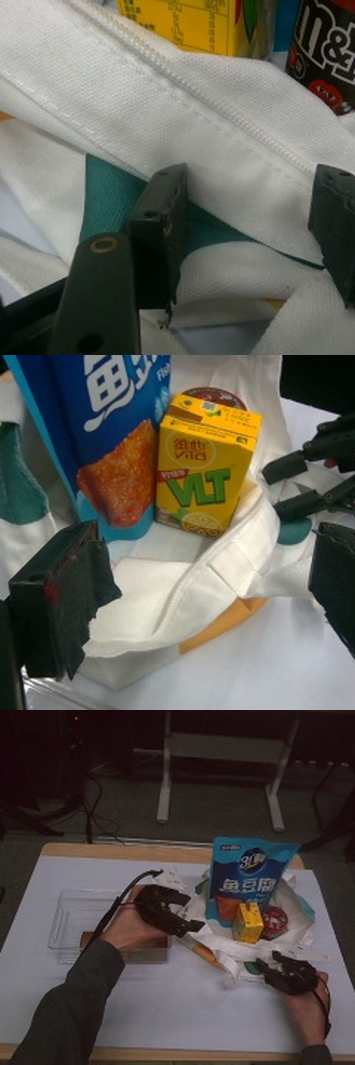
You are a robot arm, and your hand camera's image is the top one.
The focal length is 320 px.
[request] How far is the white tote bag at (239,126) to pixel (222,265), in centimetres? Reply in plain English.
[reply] They're about 4.2 cm apart.
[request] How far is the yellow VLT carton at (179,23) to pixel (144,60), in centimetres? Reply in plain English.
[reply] They're about 1.9 cm apart.
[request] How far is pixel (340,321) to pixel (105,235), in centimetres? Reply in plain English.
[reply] They're about 5.4 cm apart.
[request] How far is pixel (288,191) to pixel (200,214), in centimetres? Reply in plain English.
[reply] They're about 2.8 cm apart.
